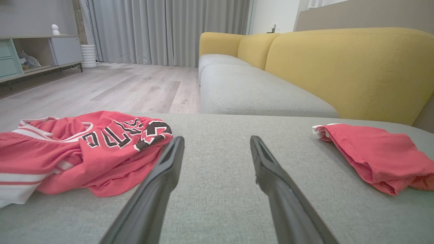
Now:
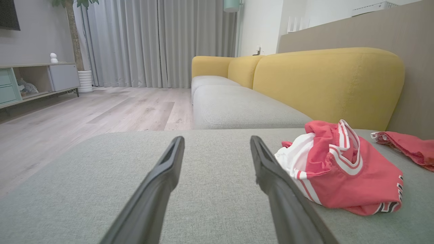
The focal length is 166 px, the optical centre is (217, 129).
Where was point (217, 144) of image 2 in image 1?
[232, 134]
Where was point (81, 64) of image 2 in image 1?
[84, 37]
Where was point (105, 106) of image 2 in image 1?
[109, 83]
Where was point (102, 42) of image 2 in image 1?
[105, 13]
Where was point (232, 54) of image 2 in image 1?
[243, 31]
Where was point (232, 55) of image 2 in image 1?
[243, 32]
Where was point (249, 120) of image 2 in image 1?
[264, 105]
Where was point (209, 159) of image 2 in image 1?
[224, 153]
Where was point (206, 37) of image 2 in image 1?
[217, 11]
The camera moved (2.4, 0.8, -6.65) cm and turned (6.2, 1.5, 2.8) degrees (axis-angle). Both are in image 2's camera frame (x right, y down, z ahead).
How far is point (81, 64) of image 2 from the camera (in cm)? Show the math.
In image 1: (84, 37)
Lens distortion: too large to triangulate
Estimated depth ≈ 269.3 cm
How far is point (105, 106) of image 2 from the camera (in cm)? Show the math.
In image 1: (109, 83)
Lens distortion: small
Without the rotation = (109, 83) rotated by (-6.2, -1.5, -2.8) degrees = (104, 107)
Shift in x = 104 - 105 = -1 px, too small to triangulate
Estimated depth ≈ 205.9 cm
